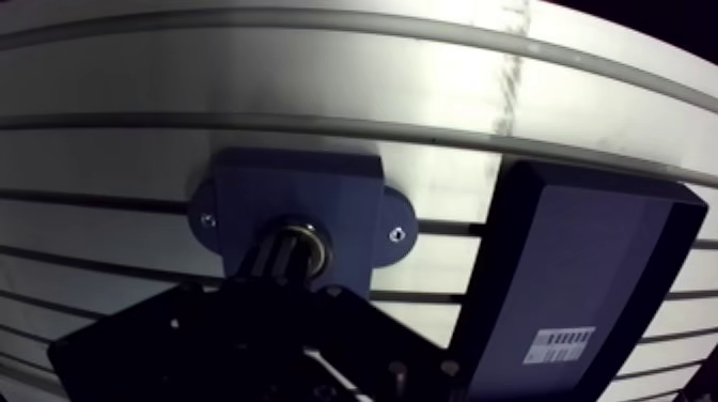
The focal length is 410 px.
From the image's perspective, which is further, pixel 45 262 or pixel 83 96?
pixel 45 262

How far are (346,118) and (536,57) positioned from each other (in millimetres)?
97

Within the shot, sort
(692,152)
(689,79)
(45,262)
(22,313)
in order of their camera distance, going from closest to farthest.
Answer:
(689,79), (692,152), (45,262), (22,313)

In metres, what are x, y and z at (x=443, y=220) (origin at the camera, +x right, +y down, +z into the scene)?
(0.048, 0.005, 0.220)

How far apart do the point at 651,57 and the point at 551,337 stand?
0.632 ft

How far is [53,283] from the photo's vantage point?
0.240m

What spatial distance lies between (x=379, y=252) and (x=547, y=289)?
0.112 metres

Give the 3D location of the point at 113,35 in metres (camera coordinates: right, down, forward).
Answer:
(-0.117, -0.086, 0.161)

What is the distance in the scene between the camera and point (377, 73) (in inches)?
6.88

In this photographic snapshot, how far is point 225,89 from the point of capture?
0.581ft

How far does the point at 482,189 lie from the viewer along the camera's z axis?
203 mm

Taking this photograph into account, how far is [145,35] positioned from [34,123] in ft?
0.328

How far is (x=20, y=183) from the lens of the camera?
199 mm

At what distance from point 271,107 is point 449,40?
0.087m

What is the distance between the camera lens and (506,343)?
0.833 feet

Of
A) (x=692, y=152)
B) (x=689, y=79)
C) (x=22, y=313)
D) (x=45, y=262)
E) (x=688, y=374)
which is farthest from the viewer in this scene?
(x=688, y=374)

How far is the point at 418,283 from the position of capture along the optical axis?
23.4 centimetres

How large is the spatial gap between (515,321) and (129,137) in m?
0.252

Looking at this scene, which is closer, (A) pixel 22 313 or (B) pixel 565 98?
(B) pixel 565 98

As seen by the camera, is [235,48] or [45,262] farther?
[45,262]

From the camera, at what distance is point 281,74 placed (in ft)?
0.572

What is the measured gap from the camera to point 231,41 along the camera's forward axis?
0.544ft

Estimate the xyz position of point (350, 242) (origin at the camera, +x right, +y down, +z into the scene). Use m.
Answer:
(-0.002, 0.014, 0.190)
